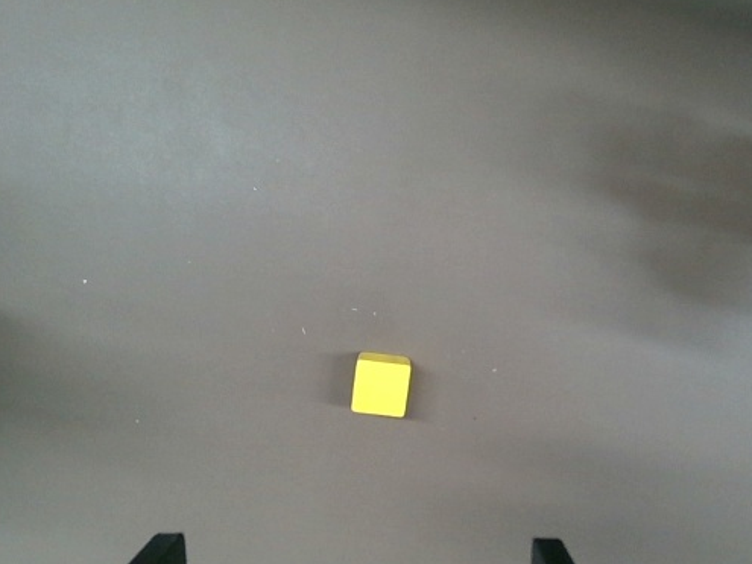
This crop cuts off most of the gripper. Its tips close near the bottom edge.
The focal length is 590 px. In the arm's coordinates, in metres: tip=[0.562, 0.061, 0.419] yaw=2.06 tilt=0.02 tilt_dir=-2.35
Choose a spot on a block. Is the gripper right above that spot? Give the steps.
Block: at (382, 385)
Where the gripper would land: (389, 364)
Offset right in the image ≈ -0.008 m
Offset up in the image ≈ -0.019 m
Image right, in the arm's axes = (cos(yaw), sin(yaw)) = (cos(2.06), sin(2.06)) = (-0.470, 0.883)
Image up, in the arm's axes = (-sin(yaw), cos(yaw)) = (-0.883, -0.470)
Move = offset right × image right + offset up × image up = -0.008 × (-0.470, 0.883) + (-0.019) × (-0.883, -0.470) = (0.021, 0.002) m
Goal = tip + move = (0.562, 0.061) + (0.021, 0.002) = (0.583, 0.063) m
Length of the move = √(0.021² + 0.002²) = 0.021 m
Lined up (within 0.02 m)? 0.021 ≥ 0.02, so no
